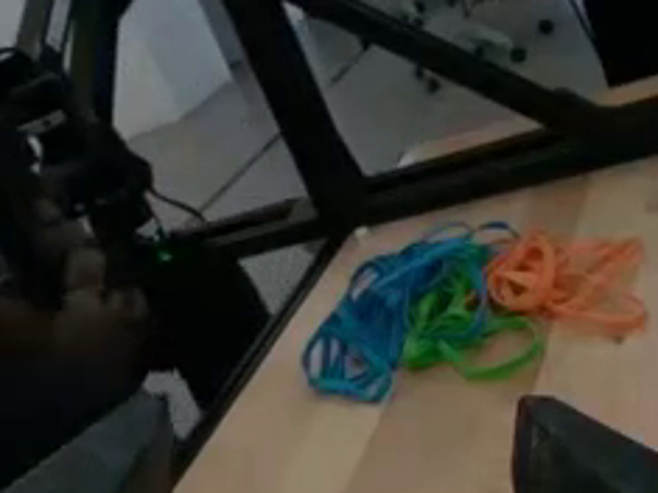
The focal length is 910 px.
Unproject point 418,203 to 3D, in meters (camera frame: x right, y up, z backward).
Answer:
(0.071, 0.035, -0.760)

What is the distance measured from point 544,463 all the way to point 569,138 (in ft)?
2.117

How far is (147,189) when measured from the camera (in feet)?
2.986

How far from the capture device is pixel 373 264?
0.610 metres

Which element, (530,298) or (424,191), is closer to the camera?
(530,298)

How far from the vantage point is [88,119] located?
860 mm

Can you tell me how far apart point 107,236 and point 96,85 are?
6.05 inches

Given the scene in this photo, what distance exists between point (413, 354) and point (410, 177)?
0.295m

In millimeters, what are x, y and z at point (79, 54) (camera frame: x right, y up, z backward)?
(-252, 193, -906)

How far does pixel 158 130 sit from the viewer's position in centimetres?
478.9

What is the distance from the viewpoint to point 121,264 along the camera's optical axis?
91.1cm

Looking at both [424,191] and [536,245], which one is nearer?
[536,245]

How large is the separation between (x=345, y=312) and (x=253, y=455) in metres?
0.109

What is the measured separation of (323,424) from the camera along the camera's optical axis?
51.6cm

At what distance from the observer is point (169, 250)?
0.895m

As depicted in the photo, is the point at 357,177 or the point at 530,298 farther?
the point at 357,177

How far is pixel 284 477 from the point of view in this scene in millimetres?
483

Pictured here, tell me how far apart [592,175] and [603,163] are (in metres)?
0.012

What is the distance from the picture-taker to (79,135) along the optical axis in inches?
33.33

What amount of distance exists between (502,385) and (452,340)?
1.96 inches

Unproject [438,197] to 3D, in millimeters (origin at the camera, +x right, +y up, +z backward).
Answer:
(86, 39, -751)
